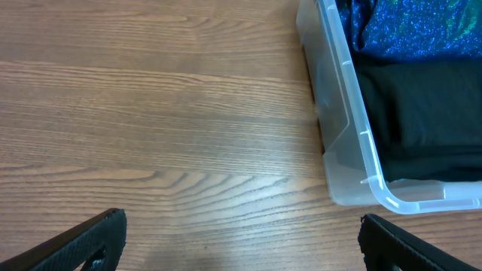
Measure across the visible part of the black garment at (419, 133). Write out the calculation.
True span ≈ 12.4 cm
Edges: (419, 63), (419, 178)
Span in pixels = 178 - 63 = 115 px
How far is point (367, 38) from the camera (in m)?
0.285
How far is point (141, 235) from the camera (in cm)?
30.0
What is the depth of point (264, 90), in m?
0.390
